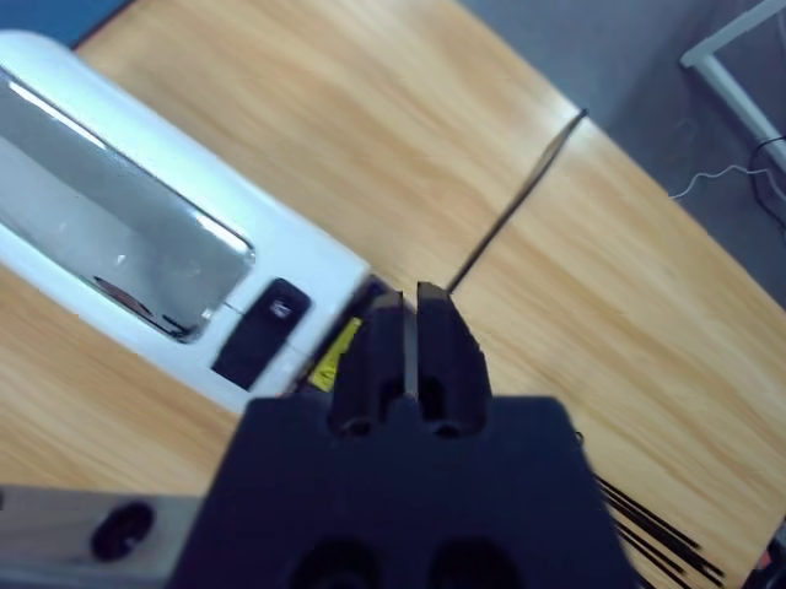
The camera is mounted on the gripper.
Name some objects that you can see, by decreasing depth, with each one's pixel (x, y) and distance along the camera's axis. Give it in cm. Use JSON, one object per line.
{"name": "white metal frame", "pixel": [701, 57], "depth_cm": 123.7}
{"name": "thin black stick", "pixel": [685, 554], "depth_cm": 46.3}
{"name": "thin black stick", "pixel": [553, 150], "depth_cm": 41.2}

